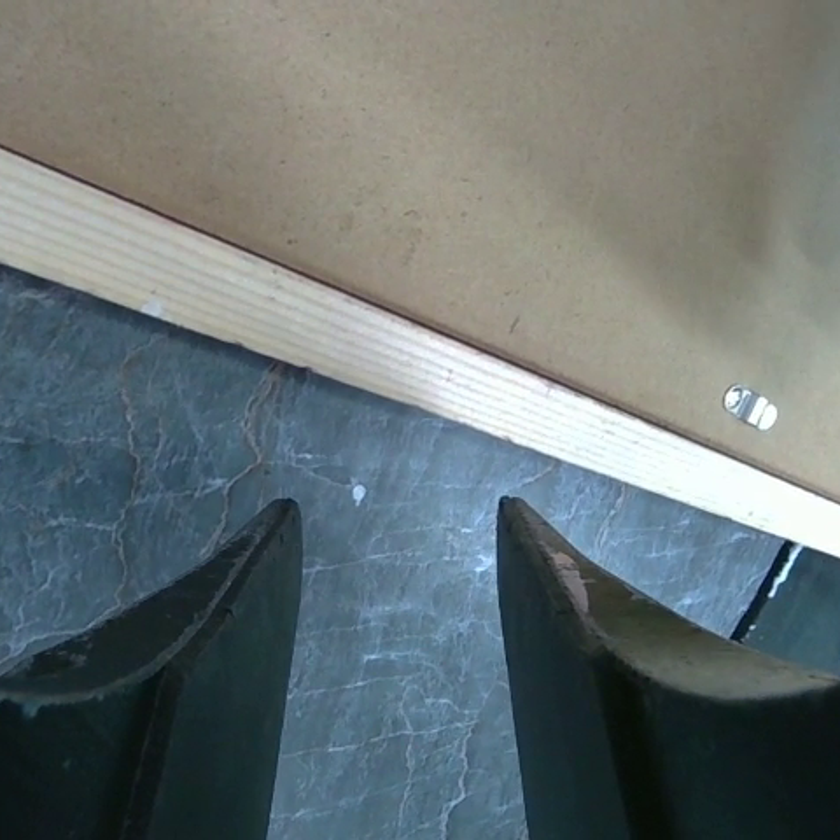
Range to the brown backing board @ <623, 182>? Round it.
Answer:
Its depth is about 0.17 m.
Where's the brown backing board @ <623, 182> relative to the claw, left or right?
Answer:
Right, that's it.
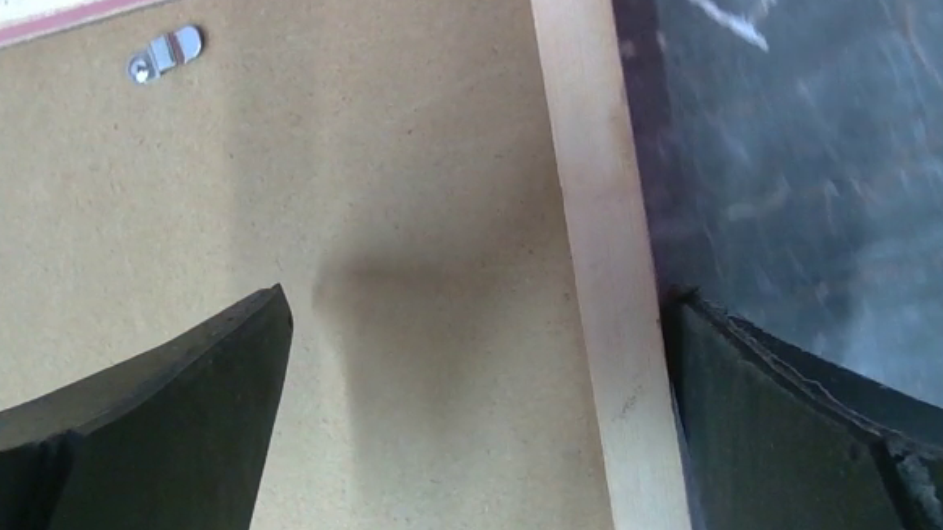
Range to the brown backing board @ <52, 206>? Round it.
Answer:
Its depth is about 0.18 m.
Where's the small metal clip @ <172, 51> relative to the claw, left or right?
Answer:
Left, that's it.
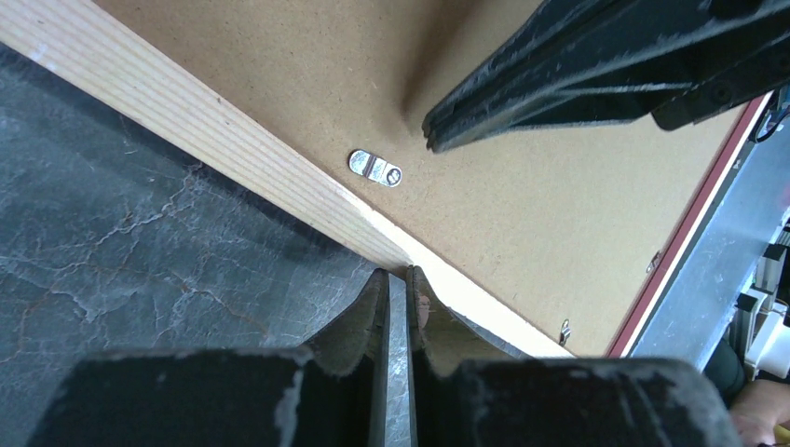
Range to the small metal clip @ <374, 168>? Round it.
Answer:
Its depth is about 0.14 m.
